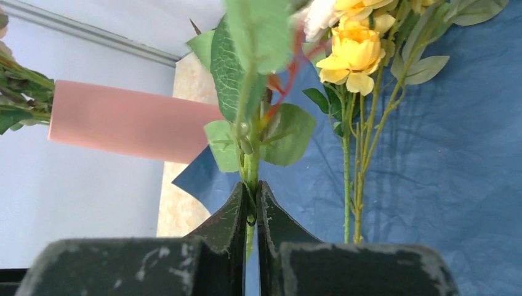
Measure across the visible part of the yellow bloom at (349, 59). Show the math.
Actual size ≈ 5.4 cm
Endpoints: (342, 83), (362, 25)
Apparent size = √((362 - 342)² + (83 - 25)²) = 61 px
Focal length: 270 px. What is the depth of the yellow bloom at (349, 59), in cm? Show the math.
Distance = focal length · actual size / apparent size = 270 · 5.4 / 61 = 23.9 cm
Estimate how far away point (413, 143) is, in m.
0.25
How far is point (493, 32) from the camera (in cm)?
21.8
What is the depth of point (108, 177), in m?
0.72
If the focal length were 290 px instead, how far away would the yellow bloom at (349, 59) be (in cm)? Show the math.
Distance = focal length · actual size / apparent size = 290 · 5.4 / 61 = 25.7 cm
